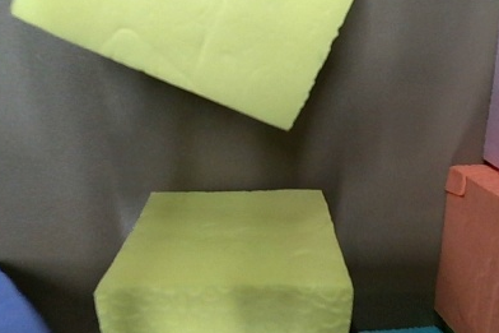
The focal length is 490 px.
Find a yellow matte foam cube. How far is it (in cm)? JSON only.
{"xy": [224, 296], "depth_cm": 11.2}
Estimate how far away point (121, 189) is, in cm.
16.8
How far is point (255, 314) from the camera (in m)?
0.114
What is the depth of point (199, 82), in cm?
10.4
